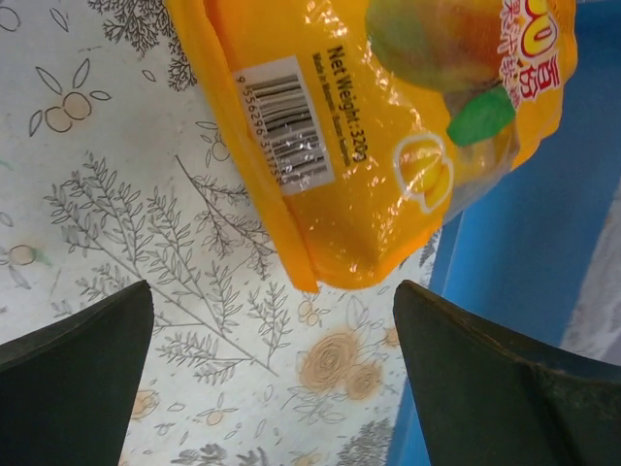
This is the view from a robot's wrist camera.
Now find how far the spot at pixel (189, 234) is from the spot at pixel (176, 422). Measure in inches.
About 4.0 in.
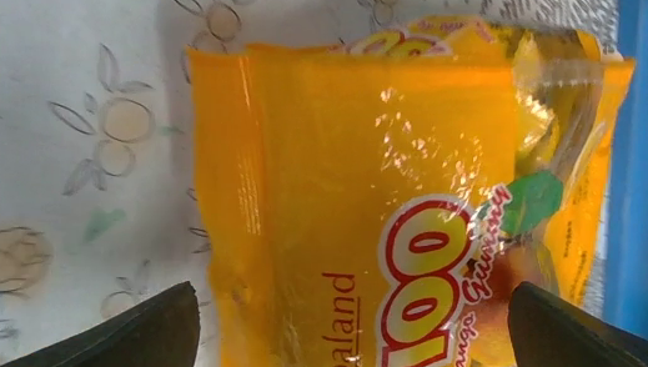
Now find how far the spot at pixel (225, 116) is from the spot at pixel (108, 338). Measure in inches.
About 2.0 in.
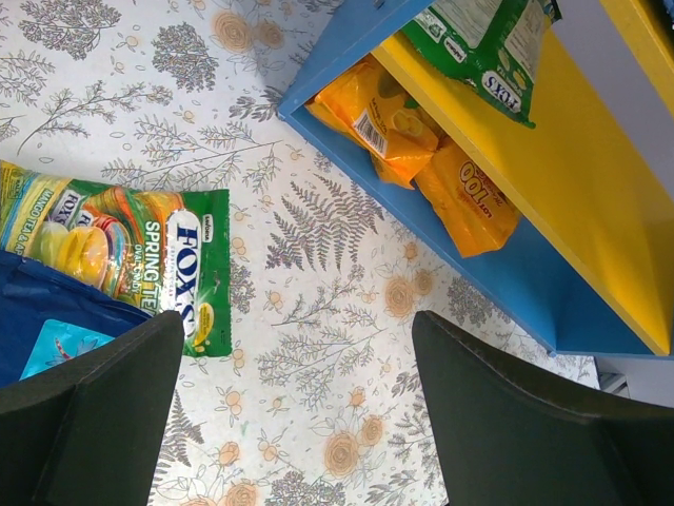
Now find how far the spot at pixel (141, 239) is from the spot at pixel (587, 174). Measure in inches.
About 17.2 in.
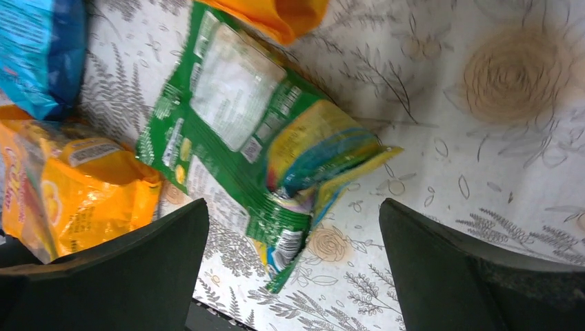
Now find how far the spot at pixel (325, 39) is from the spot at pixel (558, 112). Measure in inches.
About 4.6 in.
